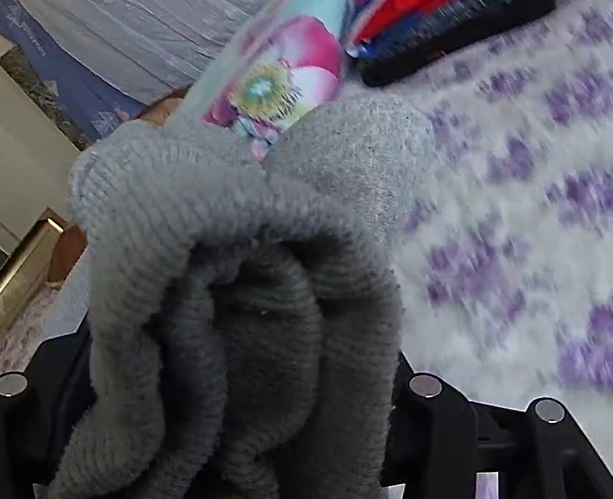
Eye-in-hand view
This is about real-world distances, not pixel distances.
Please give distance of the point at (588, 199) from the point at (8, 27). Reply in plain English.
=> The distance is about 79.5 inches.
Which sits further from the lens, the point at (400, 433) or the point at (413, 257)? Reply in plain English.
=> The point at (413, 257) is farther.
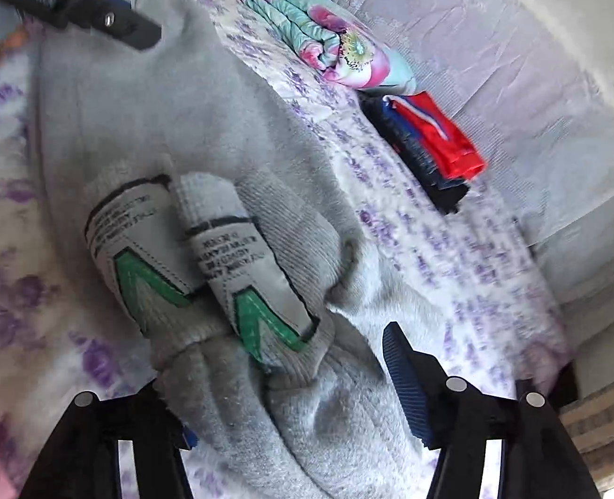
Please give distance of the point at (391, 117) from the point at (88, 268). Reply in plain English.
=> The distance is about 23.2 inches.
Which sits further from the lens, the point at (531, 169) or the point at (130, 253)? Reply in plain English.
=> The point at (531, 169) is farther.
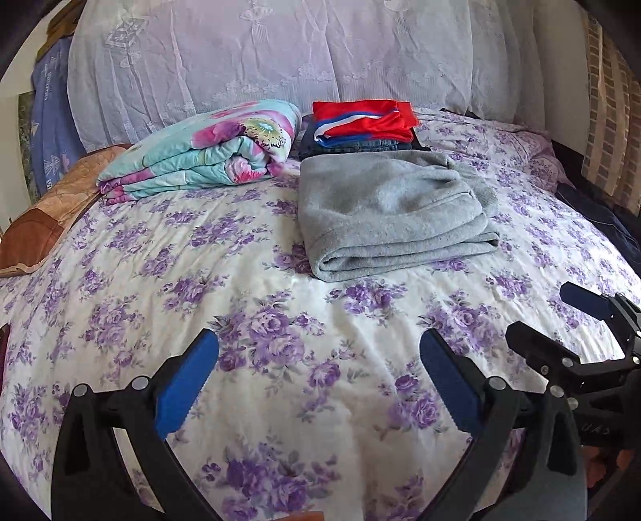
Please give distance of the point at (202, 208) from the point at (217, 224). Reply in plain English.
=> The distance is about 2.9 inches.
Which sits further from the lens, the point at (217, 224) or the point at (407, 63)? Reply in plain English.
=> The point at (407, 63) is farther.
